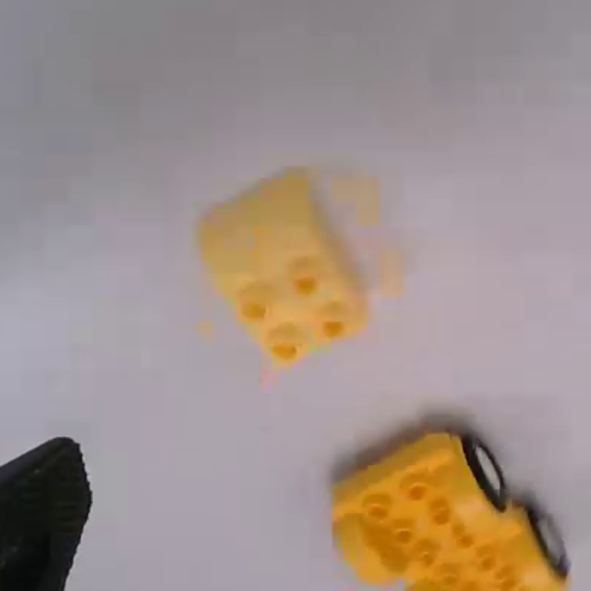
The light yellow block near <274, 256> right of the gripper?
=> No.
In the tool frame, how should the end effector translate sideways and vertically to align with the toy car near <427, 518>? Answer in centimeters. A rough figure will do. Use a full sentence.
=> The alignment correction needed for the toy car near <427, 518> in the gripper's own frame is 2 centimeters right and 10 centimeters down.
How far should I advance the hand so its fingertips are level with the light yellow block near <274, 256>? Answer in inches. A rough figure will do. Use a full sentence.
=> Measured along the approach axis, the fingertips are short of the light yellow block near <274, 256> by 3 inches.
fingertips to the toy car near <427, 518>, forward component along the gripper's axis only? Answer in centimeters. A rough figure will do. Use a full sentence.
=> The forward distance from the fingertips along the approach axis to the toy car near <427, 518> is 7 centimeters.
